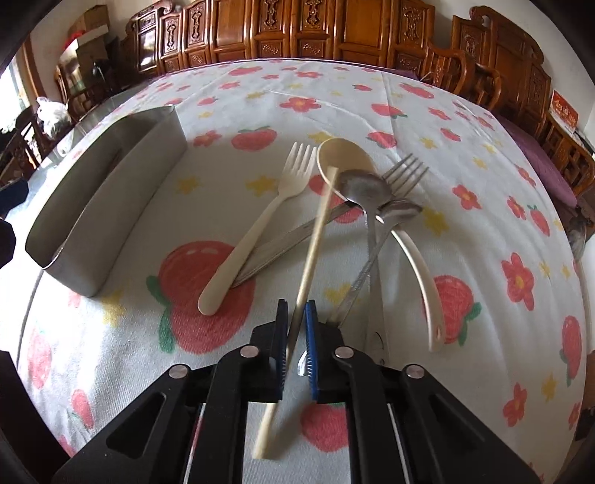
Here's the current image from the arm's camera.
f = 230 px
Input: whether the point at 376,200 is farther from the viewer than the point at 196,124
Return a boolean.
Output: False
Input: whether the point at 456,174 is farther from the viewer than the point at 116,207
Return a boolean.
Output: True
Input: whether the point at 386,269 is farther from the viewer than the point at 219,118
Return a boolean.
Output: False
